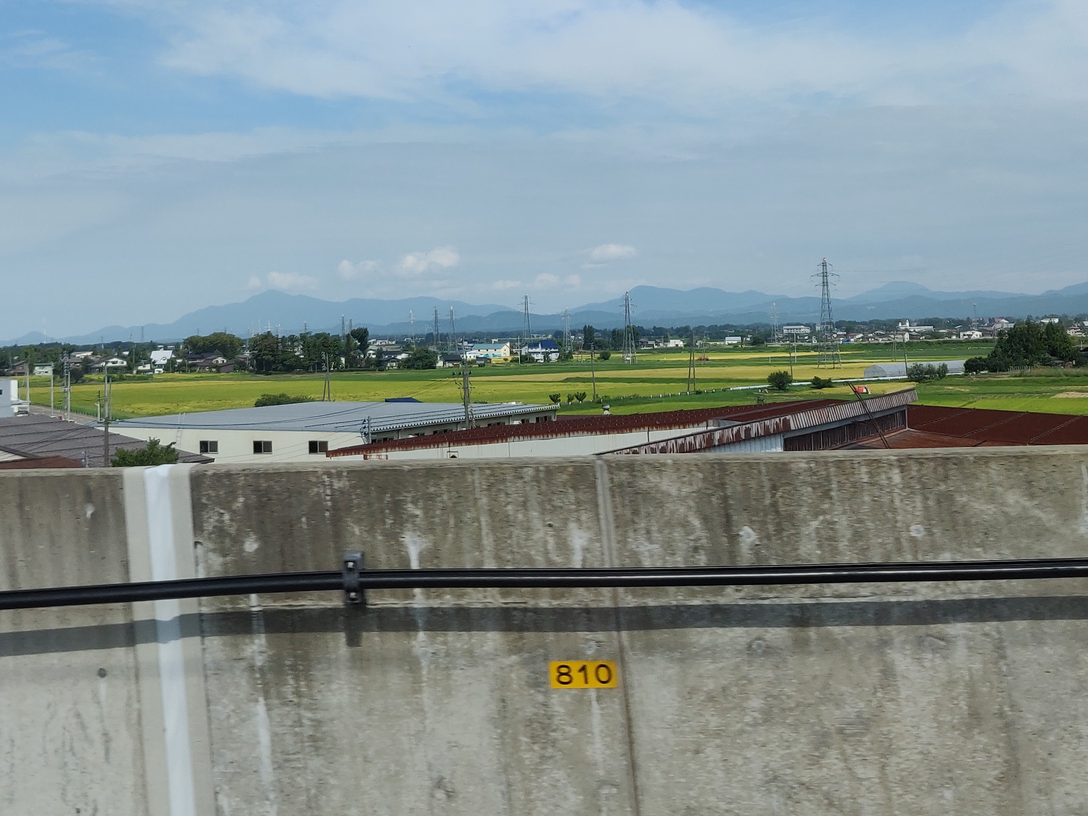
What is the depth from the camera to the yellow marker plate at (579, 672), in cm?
614.0
